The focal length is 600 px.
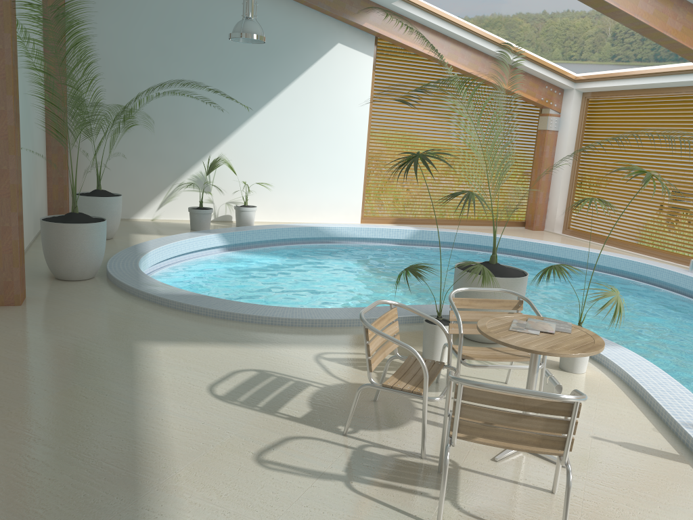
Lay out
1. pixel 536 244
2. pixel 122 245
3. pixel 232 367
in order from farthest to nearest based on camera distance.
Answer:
pixel 536 244, pixel 122 245, pixel 232 367

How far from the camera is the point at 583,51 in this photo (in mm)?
17067

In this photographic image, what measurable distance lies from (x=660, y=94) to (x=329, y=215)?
21.1 feet

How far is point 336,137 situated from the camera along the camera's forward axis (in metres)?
11.7

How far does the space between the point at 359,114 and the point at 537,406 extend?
976cm

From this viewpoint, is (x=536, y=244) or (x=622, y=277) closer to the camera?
(x=622, y=277)

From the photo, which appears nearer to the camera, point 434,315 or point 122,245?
point 434,315

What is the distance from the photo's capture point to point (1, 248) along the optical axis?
17.5ft

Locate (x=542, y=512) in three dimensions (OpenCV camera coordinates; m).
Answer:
(0.96, 1.24, 2.94)

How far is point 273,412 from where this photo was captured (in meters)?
3.78

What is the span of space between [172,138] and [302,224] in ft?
9.04

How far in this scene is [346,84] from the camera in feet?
37.8

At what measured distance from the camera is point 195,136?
1077 cm

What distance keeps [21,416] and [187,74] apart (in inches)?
323

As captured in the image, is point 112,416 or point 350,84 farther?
point 350,84

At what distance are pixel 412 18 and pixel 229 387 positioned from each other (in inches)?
363

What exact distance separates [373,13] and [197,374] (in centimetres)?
880

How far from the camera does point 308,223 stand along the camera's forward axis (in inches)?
445

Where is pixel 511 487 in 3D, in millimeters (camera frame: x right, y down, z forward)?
(864, 1190, 3146)

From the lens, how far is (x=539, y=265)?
10682mm

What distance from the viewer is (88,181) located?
33.9ft

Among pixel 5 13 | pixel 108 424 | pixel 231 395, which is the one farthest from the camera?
pixel 5 13

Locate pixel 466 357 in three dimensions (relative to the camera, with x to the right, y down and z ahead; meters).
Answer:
(0.79, 0.64, 3.97)
